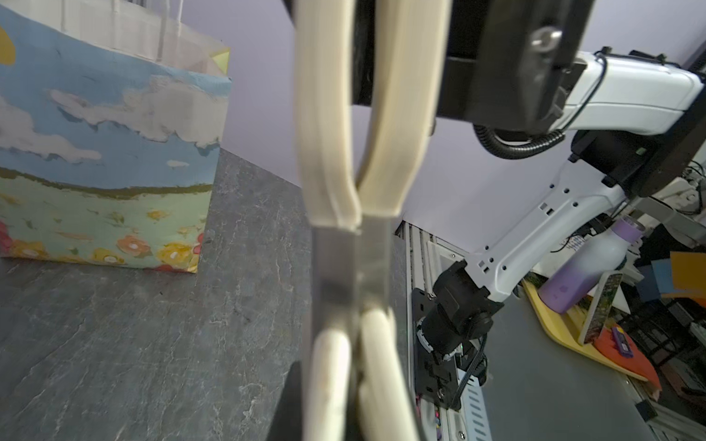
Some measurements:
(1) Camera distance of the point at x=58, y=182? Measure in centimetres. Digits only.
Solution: 29.1
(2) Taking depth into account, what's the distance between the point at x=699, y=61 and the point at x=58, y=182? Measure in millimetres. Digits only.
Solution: 988
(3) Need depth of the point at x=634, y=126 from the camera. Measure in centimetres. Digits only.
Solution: 30.3
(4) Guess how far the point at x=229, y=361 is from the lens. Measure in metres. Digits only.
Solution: 0.376
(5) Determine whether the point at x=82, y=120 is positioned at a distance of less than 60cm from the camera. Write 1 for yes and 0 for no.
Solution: 1
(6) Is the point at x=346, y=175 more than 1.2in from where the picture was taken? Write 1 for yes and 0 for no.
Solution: 1
